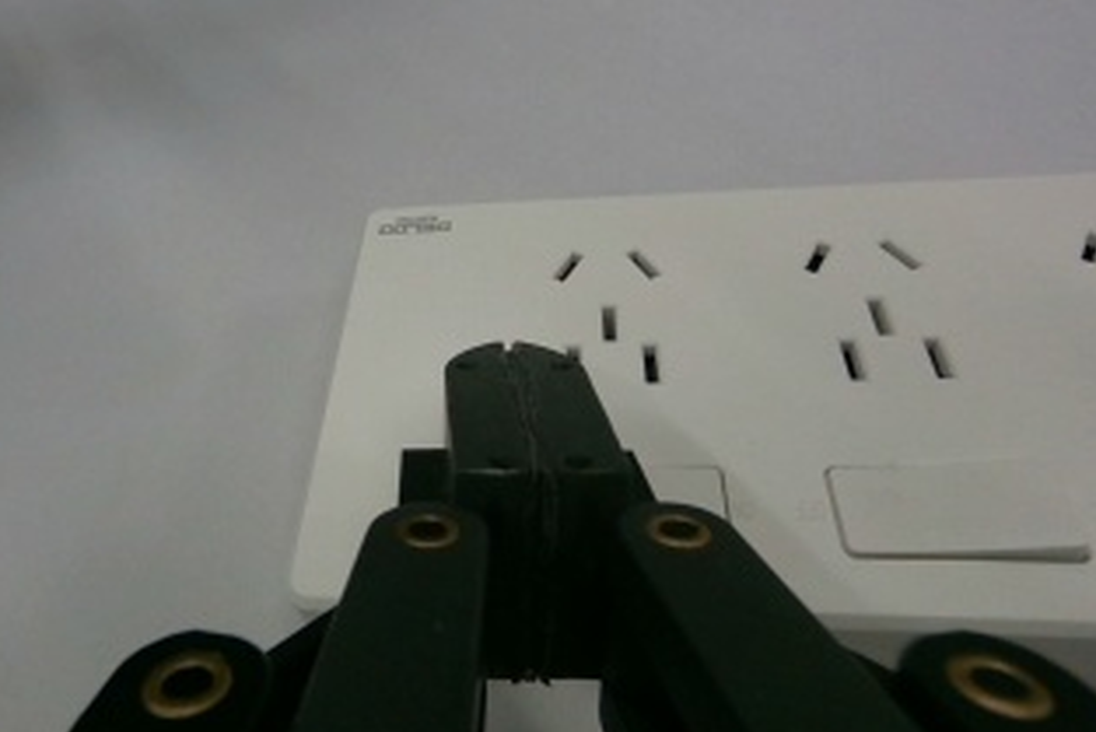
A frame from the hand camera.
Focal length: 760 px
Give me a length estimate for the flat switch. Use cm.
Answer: Looks like 3.1 centimetres.
